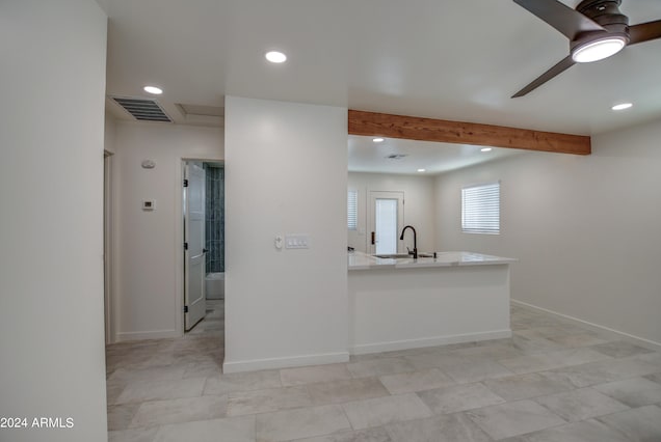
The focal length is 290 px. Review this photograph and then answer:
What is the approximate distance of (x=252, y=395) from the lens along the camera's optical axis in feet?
7.64

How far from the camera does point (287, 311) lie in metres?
2.81

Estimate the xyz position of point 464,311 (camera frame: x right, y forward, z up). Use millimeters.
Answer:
(1590, 3477, -1085)

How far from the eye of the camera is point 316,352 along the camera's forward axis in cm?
287

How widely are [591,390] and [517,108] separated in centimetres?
260

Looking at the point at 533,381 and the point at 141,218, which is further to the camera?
the point at 141,218

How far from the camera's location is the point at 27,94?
1123 millimetres

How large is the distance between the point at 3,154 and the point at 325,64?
181 cm

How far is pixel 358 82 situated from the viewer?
2385mm

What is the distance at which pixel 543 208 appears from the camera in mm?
4446

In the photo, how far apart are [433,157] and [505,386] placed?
11.7 feet

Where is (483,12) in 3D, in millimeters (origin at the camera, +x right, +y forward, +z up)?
(830, 1582, 1128)

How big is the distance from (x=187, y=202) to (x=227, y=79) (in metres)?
1.88

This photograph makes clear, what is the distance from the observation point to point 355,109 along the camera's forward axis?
297 centimetres

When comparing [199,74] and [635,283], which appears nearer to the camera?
[199,74]

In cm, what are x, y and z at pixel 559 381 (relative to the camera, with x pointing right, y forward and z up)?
(201, 256, -141)

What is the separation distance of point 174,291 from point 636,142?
225 inches

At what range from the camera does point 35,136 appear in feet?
3.78

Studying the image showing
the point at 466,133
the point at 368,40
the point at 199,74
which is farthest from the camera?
the point at 466,133

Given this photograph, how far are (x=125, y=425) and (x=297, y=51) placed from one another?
2.79 meters

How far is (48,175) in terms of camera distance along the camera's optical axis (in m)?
1.21

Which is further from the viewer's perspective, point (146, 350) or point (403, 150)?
point (403, 150)

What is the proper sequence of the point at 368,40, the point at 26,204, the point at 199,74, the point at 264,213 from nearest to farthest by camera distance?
the point at 26,204
the point at 368,40
the point at 199,74
the point at 264,213
